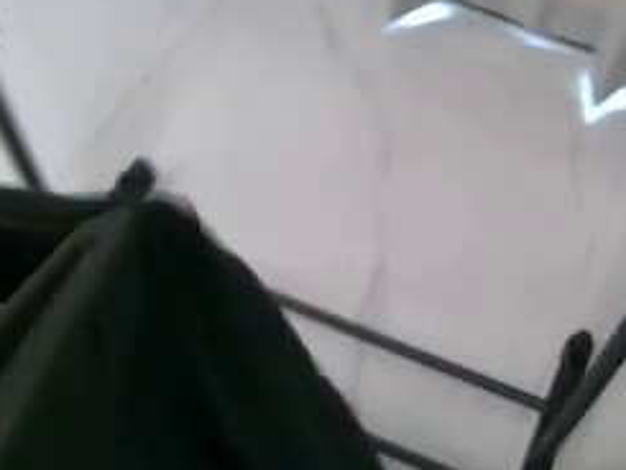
- is pixel <491, 70> nearer to camera compared to pixel <479, 366>
(a) No (b) Yes
- a
- Pixel <476, 226> to pixel <479, 366>, how far?
(a) 0.8 ft (b) 0.4 ft
- a
- Tell me how far into the scene pixel <517, 172> sits, measured from the camera.
(a) 8.1 ft (b) 15.0 ft (c) 27.8 ft (d) 4.4 ft
- d
- Okay, pixel <72, 85> versus pixel <427, 458>: which one's closer to the camera?
(a) pixel <72, 85> (b) pixel <427, 458>
- b
- What depth would a depth sensor at the camera report for pixel <330, 90>?
(a) 2.7 ft (b) 4.7 ft
- b
- what depth is pixel <476, 226> at
(a) 4.2 ft (b) 7.5 ft (c) 2.4 ft
- a
